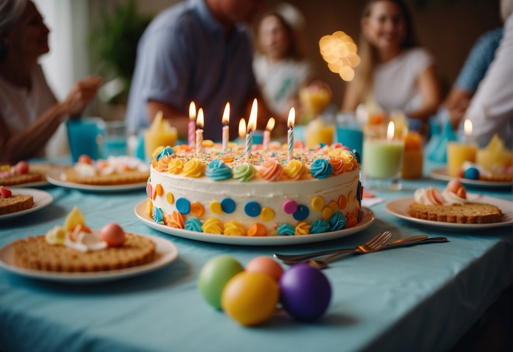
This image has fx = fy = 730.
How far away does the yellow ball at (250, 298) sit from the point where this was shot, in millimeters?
655
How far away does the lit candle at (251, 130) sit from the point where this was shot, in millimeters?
933
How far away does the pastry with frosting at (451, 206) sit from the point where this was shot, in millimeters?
987
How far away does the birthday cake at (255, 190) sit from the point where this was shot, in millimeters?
852
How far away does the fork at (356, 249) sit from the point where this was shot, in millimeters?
836
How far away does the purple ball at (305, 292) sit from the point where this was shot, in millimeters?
666
